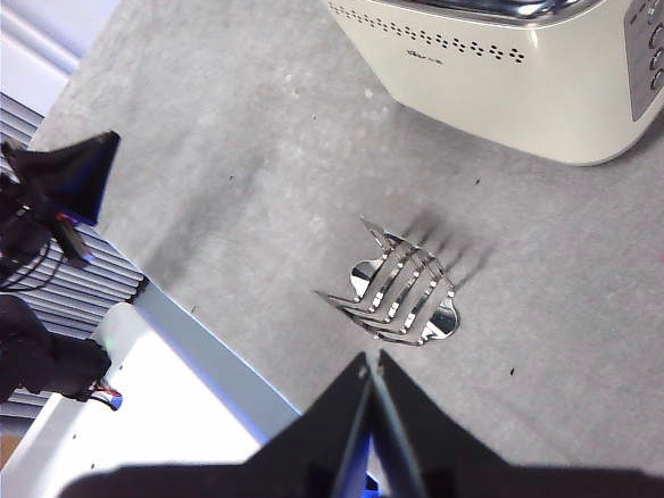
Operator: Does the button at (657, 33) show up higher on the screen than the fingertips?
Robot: yes
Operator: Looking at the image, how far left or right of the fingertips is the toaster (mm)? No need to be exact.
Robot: right 109 mm
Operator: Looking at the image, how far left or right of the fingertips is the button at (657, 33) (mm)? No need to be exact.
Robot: right 165 mm
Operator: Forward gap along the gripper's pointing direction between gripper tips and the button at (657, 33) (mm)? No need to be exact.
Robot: approximately 223 mm
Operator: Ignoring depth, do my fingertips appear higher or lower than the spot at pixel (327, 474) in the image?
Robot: higher
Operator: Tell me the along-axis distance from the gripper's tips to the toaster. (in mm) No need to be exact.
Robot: approximately 212 mm
